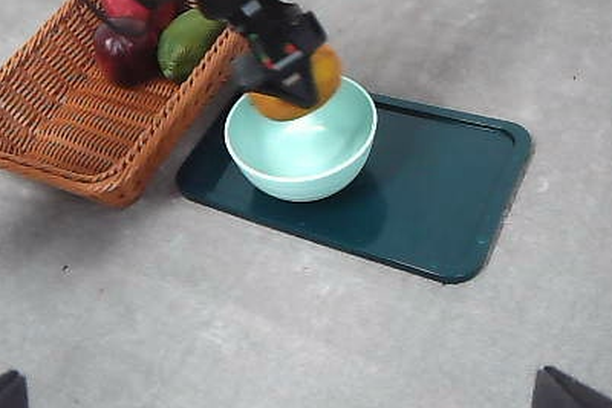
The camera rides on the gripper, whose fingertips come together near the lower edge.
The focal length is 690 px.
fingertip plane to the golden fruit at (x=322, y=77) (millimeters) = 390
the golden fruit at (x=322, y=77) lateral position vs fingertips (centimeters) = 3.0 to the right
